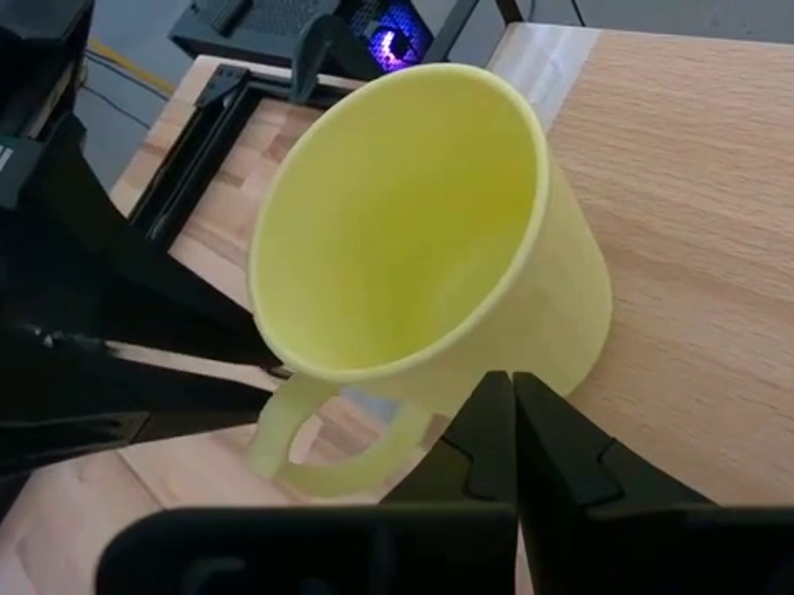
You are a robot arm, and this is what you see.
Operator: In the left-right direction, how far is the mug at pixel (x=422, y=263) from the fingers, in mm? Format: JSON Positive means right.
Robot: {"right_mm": -27}
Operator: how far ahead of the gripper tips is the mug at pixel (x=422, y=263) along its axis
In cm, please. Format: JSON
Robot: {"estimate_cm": 9.2}
